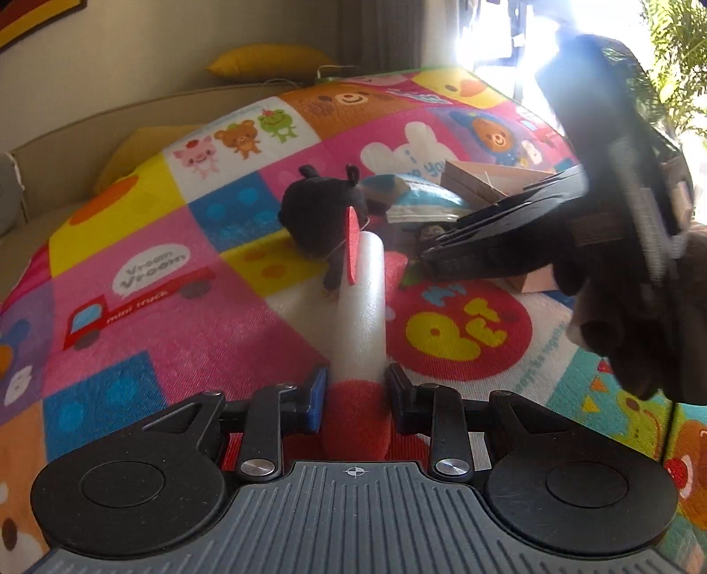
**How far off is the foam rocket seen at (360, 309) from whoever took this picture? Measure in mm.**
151 mm

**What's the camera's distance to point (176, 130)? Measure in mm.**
693 mm

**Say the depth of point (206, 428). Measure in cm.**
7 cm

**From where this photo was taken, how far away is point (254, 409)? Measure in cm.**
8 cm

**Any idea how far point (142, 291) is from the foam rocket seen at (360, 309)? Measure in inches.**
9 in

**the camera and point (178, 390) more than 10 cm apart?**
yep

